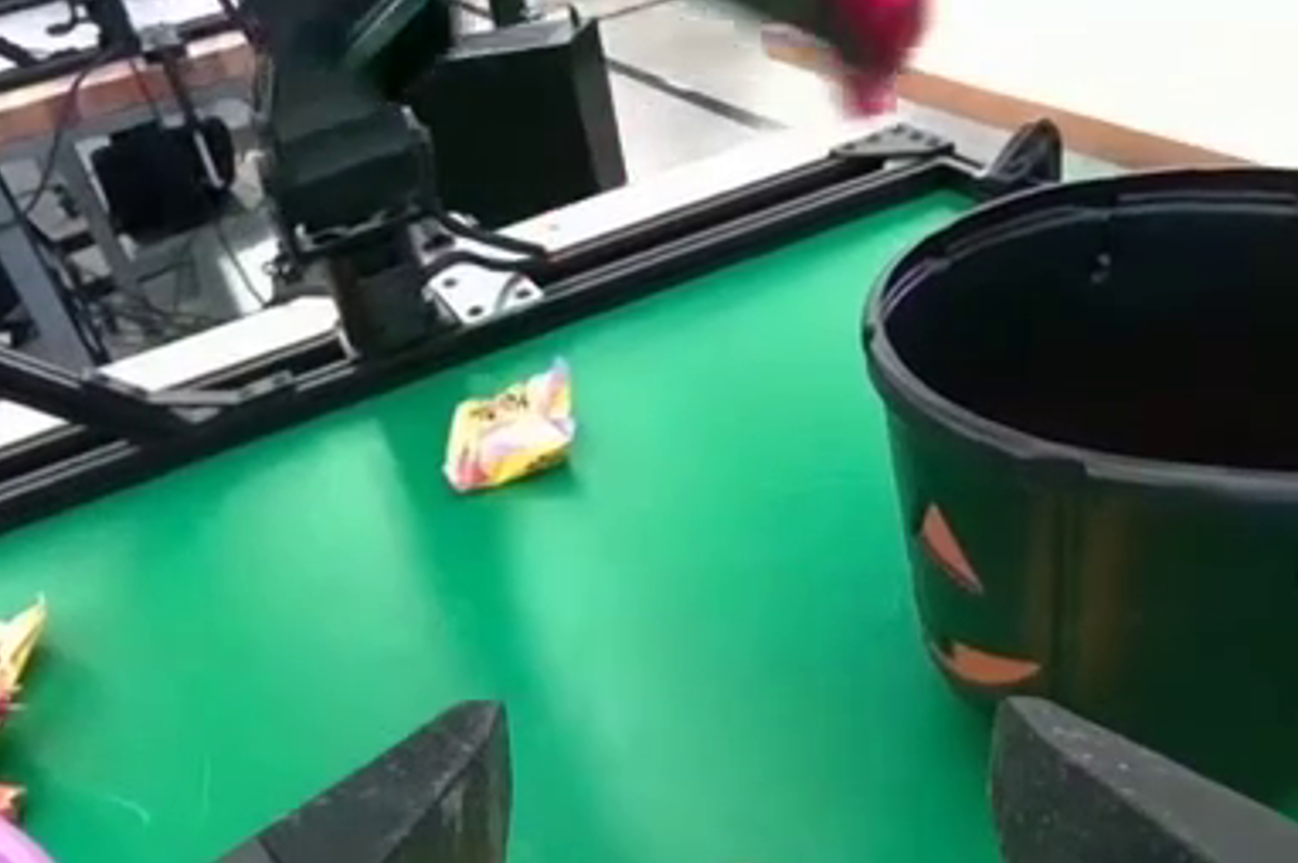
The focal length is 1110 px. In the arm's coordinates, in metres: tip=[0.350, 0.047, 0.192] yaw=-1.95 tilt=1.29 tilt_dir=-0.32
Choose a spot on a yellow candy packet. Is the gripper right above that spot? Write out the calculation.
Yellow candy packet: at (511, 429)
Spot straight below the gripper: below the picture
Offset right in the picture ≈ -0.116 m
Offset up in the picture ≈ 0.391 m
Picture right, in the arm's axes = (cos(yaw), sin(yaw)) = (cos(-1.95), sin(-1.95)) = (-0.370, -0.929)
Picture up, in the arm's axes = (-sin(yaw), cos(yaw)) = (0.929, -0.370)
Move = offset right × picture right + offset up × picture up = -0.116 × (-0.370, -0.929) + 0.391 × (0.929, -0.370) = (0.406, -0.037) m
Goal = tip + move = (0.350, 0.047) + (0.406, -0.037) = (0.756, 0.010) m
Length of the move = √(0.406² + (-0.037)²) = 0.408 m
Lined up (within 0.02 m)? 0.408 ≥ 0.02, so no
